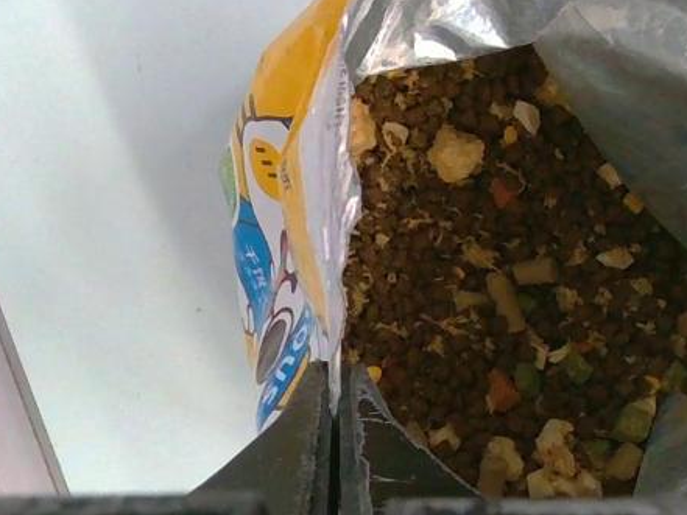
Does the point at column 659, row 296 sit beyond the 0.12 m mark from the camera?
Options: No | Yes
Yes
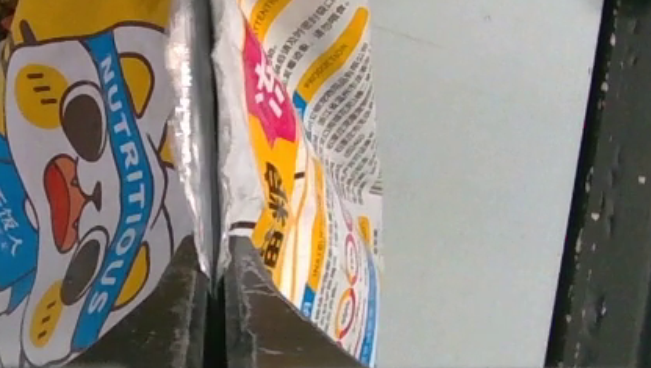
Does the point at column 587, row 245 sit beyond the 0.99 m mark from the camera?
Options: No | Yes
No
